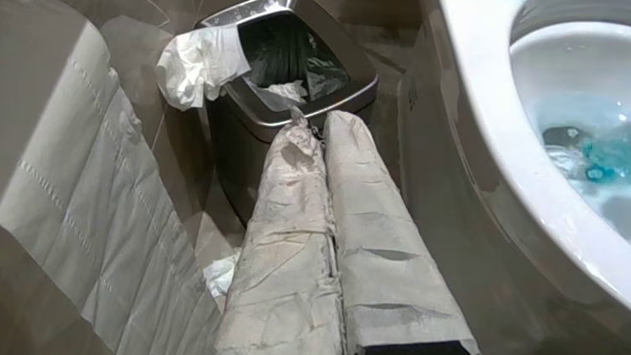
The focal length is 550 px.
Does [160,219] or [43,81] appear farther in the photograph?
[160,219]

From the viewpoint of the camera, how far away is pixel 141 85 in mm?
566

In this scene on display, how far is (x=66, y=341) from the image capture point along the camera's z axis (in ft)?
1.428

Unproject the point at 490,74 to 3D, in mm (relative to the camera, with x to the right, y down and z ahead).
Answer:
(154, -92, 503)

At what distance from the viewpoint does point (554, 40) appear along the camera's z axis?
2.129ft

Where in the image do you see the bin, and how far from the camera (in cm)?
[291, 71], 81.6 cm

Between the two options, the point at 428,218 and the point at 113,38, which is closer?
the point at 113,38

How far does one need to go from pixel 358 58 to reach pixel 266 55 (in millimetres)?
168

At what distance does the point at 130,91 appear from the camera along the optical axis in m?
0.540

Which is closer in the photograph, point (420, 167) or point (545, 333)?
point (545, 333)

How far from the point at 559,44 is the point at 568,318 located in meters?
0.328

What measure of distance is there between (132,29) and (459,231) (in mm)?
477

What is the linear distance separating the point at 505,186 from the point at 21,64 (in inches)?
14.02

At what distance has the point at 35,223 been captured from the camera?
0.661ft

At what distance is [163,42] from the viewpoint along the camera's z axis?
2.061 ft

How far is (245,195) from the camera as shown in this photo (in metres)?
0.807

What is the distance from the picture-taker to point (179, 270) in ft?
1.314

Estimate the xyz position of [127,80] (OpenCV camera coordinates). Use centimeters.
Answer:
(-18.9, -9.7, 53.2)
